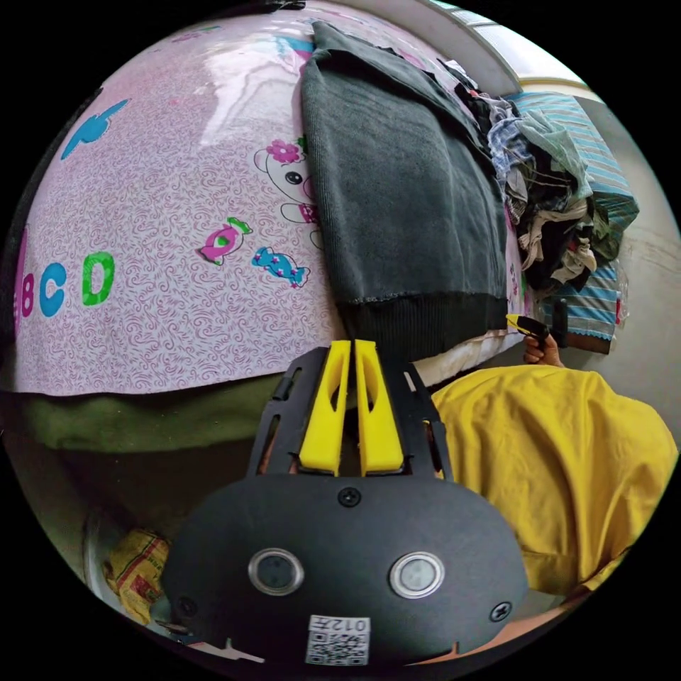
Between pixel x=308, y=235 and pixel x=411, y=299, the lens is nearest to pixel x=308, y=235.
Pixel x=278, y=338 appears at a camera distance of 7.4 in.
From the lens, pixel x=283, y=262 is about 7.1 in away.
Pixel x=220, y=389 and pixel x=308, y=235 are 7.0 in apart.
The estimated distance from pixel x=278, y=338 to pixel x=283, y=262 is 2.9 in.
